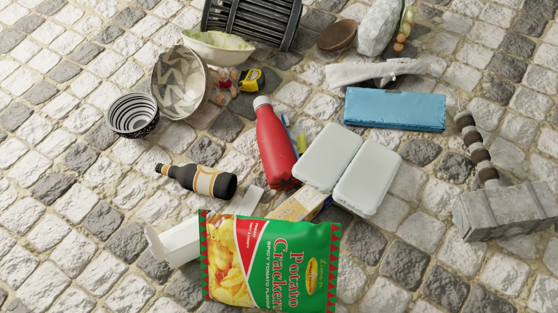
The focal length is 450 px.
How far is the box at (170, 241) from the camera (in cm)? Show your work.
Edges: (149, 249), (199, 238)
Real span: about 9.7 cm
Span in pixels = sqrt((199 - 149)^2 + (249 - 238)^2) = 51 px
Distance = focal length * real span / span in pixels = 450 * 9.7 / 51 = 85.6 cm
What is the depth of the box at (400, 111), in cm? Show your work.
Edges: (344, 105), (445, 114)
Real span: about 23.5 cm
Span in pixels = sqrt((445 - 344)^2 + (114 - 105)^2) = 101 px
Distance = focal length * real span / span in pixels = 450 * 23.5 / 101 = 104.7 cm
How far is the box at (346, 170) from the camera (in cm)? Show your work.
Edges: (308, 146), (388, 189)
Real span: about 18.8 cm
Span in pixels = sqrt((388 - 308)^2 + (189 - 146)^2) = 91 px
Distance = focal length * real span / span in pixels = 450 * 18.8 / 91 = 93.0 cm
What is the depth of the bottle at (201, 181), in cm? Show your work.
Edges: (155, 167), (236, 189)
Real span: about 18.2 cm
Span in pixels = sqrt((236 - 155)^2 + (189 - 167)^2) = 84 px
Distance = focal length * real span / span in pixels = 450 * 18.2 / 84 = 97.5 cm
